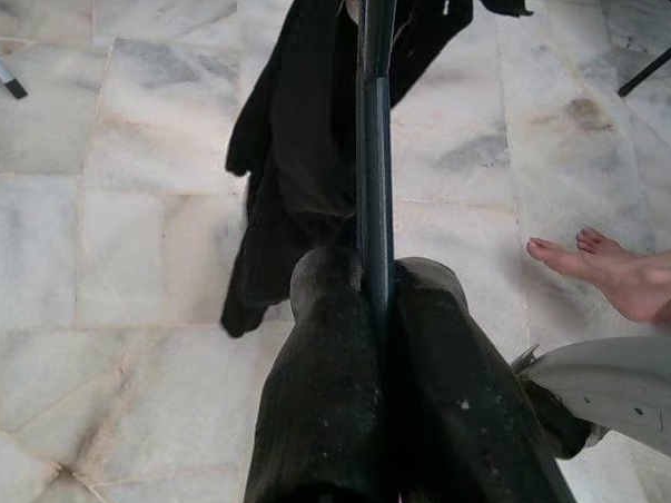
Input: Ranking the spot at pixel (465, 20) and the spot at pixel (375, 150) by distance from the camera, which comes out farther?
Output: The spot at pixel (465, 20) is farther.
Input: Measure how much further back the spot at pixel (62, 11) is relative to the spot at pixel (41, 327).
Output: My estimate is 20 centimeters.
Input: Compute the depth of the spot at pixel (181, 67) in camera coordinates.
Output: Somewhere near 93 centimeters.
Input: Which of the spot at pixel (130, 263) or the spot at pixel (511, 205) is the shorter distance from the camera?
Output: The spot at pixel (130, 263).
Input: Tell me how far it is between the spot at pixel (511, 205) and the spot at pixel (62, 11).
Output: Around 102 centimeters.
